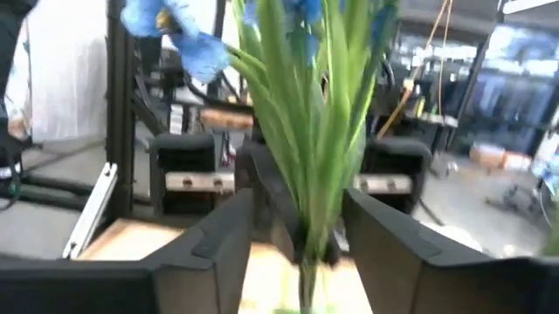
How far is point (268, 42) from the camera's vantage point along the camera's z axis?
0.111m

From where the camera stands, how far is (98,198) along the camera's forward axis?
45.9 cm

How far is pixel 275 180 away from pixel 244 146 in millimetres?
32

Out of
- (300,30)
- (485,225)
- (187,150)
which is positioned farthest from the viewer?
(485,225)

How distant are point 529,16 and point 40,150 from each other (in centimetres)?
632.6

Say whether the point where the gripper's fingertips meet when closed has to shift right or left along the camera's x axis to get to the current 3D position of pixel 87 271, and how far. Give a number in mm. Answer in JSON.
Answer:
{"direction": "left", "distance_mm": 34}

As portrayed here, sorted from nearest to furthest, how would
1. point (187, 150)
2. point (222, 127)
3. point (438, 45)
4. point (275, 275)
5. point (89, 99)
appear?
point (187, 150), point (275, 275), point (222, 127), point (89, 99), point (438, 45)

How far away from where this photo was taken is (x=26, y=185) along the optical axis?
0.571 m

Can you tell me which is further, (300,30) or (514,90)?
(514,90)

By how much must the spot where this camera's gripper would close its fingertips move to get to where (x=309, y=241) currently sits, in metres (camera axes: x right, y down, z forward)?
(0.003, 0.020, 0.015)

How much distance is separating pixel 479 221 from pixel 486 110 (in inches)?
94.93

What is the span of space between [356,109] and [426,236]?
60 mm

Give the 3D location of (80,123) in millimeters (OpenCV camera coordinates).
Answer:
(-2183, -338, 3112)

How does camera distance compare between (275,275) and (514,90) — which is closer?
(275,275)

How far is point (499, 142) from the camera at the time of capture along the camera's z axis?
14.800 ft

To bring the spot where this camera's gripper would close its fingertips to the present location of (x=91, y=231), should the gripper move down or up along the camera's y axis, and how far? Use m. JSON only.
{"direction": "down", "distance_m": 0.104}

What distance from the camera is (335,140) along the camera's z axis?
11.3 cm

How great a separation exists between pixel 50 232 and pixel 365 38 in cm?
56.7

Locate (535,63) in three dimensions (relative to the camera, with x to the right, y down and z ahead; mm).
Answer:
(3820, -1341, 4148)

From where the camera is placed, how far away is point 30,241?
0.441 metres

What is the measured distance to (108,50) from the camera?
0.444 metres

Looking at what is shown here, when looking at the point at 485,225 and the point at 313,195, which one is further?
the point at 485,225

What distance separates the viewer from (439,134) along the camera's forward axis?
166.48 inches

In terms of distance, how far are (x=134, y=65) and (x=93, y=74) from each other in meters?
3.301

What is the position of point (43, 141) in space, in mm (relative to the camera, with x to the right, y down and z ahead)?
(-2334, -120, 2789)

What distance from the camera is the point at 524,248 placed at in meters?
2.433

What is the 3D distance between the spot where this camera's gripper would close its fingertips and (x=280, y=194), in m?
0.036
